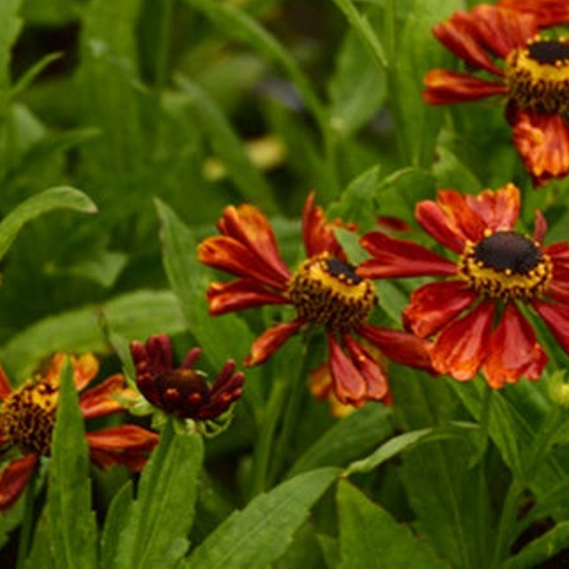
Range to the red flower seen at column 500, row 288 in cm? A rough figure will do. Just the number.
52
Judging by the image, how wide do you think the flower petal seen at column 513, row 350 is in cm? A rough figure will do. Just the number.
1
